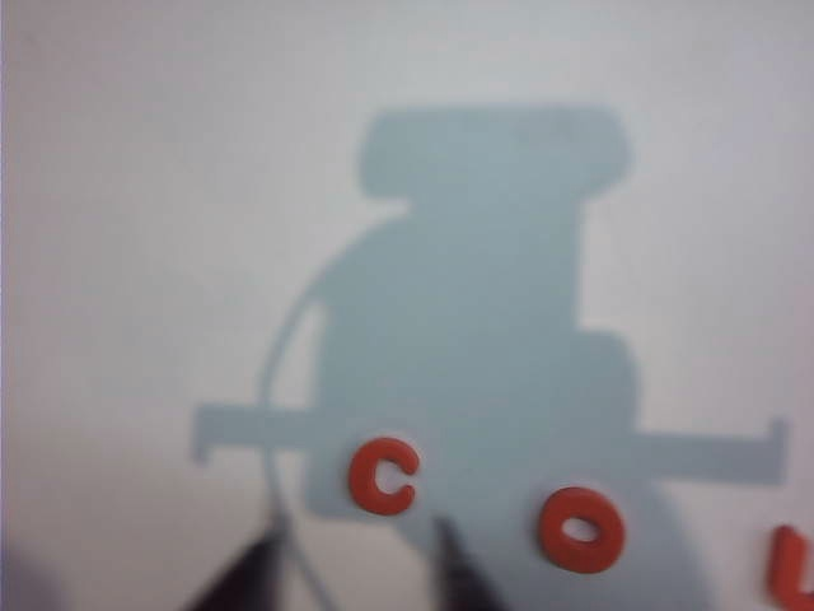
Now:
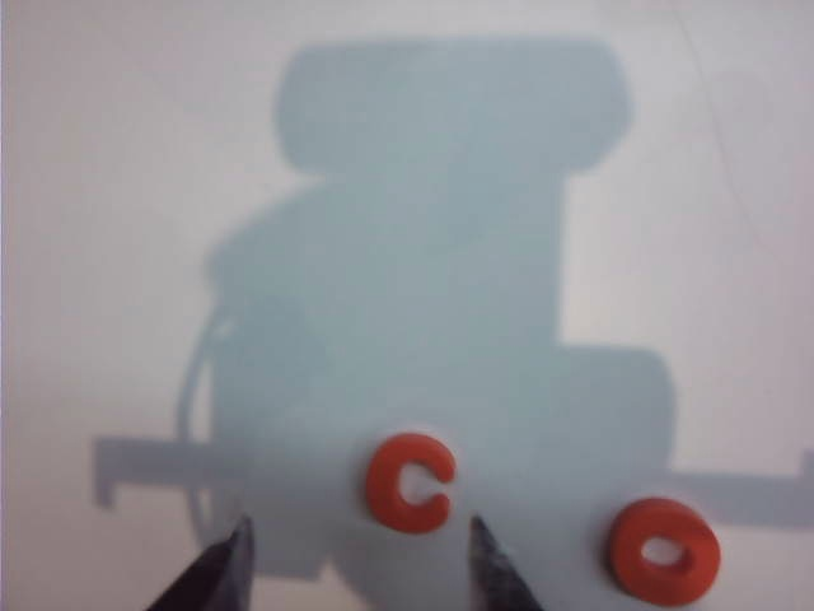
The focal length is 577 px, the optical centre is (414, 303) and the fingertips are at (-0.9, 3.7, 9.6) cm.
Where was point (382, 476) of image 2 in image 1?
[361, 470]
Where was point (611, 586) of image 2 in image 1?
[541, 557]
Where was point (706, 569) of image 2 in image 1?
[614, 544]
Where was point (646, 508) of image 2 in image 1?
[567, 496]
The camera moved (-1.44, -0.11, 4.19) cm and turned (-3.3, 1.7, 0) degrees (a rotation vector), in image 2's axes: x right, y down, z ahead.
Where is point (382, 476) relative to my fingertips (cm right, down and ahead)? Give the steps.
Match in image 1: (361, 470)
Lens distortion: small
With the camera's turn undone = (361, 470) rotated by (3.3, -1.7, 0) degrees = (345, 435)
Shift in y = 435 - 476 = -41 px
Pixels from centre = 435 - 303 = 132 px
Depth = (focal length × move down - pixels from centre × move ahead) / shift = (577 × (-0.11) - 132 × 4.19) / (-41) = (-63.47 - 553.08) / (-41) = -616.55 / (-41) = 15.0 cm
Right of the camera = (x - centre x) × depth / focal length = (382 - 414) × 15.0 / 577 = -0.8 cm
Down from the camera = (y - centre y) × depth / focal length = (476 - 303) × 15.0 / 577 = 4.5 cm
Offset = (right, down, depth) - fingertips = (-0.8, 4.5, 15.0) - (-0.9, 3.7, 9.6) = (0.1, 0.8, 5.4) cm
Would the fingertips close on that exact spot? no
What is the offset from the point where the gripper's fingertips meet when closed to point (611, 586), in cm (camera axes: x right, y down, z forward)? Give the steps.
Match in image 1: (541, 557)
Lens distortion: small
With the camera's turn undone = (541, 557) rotated by (3.3, -1.7, 0) degrees = (520, 517)
Shift in x = 520 - 611 = -91 px
Pixels from centre = 520 - 414 = 106 px
Depth = (focal length × move right - pixels from centre × move ahead) / shift = (577 × (-1.44) - 106 × 4.19) / (-91) = (-830.88 - 444.14) / (-91) = -1275.02 / (-91) = 14.0 cm
Right of the camera = (x - centre x) × depth / focal length = (611 - 414) × 14.0 / 577 = 4.8 cm
Down from the camera = (y - centre y) × depth / focal length = (586 - 303) × 14.0 / 577 = 6.9 cm
Offset = (right, down, depth) - fingertips = (4.8, 6.9, 14.0) - (-0.9, 3.7, 9.6) = (5.7, 3.2, 4.4) cm
Would the fingertips close on that exact spot? no
